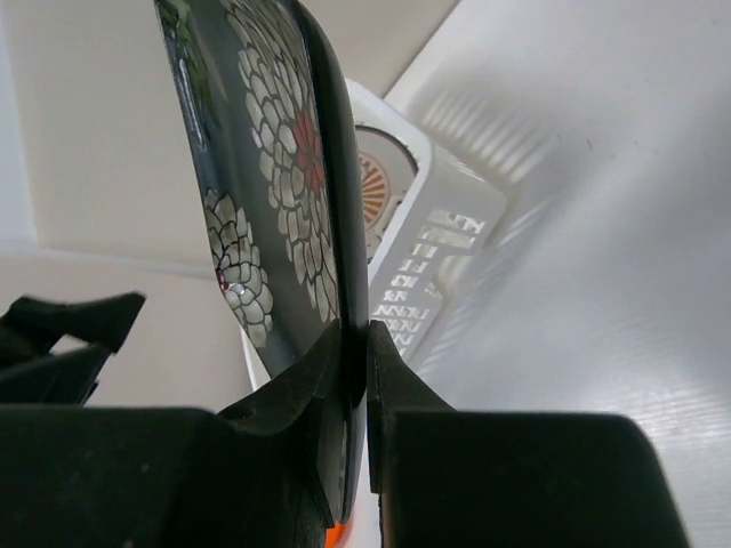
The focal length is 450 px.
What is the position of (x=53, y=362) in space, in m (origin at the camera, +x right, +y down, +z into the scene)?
(-0.238, 0.068, 0.326)

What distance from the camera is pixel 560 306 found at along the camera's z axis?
0.416 metres

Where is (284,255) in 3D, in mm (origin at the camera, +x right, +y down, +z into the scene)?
(-41, -7, 203)

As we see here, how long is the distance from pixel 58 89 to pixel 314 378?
0.744m

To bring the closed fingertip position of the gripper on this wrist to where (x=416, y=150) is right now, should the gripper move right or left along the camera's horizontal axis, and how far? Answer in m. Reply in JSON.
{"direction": "right", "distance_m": 0.042}

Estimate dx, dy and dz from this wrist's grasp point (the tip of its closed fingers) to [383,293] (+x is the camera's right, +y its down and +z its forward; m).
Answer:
(0.013, 0.004, 0.305)

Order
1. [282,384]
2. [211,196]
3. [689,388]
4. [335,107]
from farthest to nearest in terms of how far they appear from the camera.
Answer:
[689,388] > [211,196] > [335,107] > [282,384]

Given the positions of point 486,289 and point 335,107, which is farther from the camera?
point 486,289

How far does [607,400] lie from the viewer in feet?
1.198

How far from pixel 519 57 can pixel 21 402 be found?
0.575m

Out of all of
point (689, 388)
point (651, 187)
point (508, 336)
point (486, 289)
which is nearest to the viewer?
point (689, 388)

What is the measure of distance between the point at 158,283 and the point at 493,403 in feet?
2.833

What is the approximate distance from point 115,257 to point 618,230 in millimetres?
1021

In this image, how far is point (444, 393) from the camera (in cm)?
52.1

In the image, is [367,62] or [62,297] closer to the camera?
[367,62]

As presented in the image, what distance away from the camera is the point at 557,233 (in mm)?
431

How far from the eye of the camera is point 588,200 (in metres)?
0.408

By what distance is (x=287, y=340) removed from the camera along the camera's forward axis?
0.760 feet

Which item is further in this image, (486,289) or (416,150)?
(486,289)

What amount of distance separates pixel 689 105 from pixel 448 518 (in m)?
0.426

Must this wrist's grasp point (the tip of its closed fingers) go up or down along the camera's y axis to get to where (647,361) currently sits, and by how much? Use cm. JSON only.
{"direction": "down", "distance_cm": 5.1}

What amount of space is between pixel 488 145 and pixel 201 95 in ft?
1.256

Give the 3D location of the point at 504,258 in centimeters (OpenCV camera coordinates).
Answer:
(13.8, -1.3, 48.2)

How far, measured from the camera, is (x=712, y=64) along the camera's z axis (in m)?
0.340

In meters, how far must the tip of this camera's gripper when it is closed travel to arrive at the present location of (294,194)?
0.061

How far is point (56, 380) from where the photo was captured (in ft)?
1.083

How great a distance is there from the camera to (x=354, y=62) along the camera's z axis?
2.206ft
